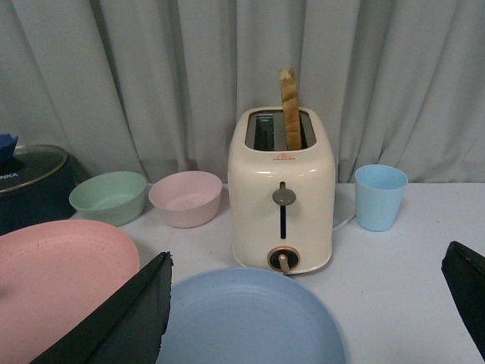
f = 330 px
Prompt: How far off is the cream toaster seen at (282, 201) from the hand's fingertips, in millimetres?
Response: 241 mm

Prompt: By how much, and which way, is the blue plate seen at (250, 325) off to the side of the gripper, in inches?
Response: left by 1.1 in

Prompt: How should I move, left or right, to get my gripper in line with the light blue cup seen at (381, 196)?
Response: right

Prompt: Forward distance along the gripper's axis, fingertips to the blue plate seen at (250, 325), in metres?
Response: 0.160 m

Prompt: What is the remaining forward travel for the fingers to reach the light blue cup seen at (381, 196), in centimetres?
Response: 31.4 cm

